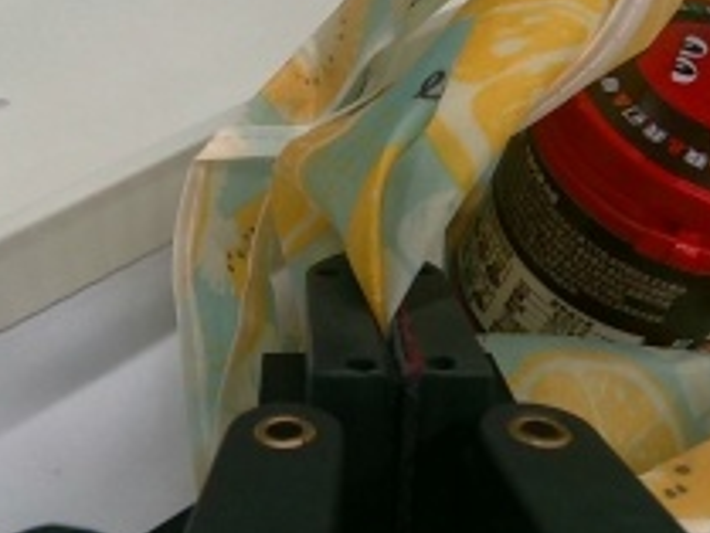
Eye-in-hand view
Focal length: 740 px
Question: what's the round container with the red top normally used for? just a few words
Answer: holding food or sauce

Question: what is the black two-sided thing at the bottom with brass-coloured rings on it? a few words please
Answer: the robot's gripper jaws

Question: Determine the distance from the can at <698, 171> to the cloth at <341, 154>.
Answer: I get 6.8 centimeters.

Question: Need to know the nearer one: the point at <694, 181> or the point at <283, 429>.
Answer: The point at <283, 429> is nearer the lens.

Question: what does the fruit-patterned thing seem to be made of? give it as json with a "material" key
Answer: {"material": "thin fabric or plastic sheet"}

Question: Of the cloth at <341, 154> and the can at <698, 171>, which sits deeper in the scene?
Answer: The can lies farther out.

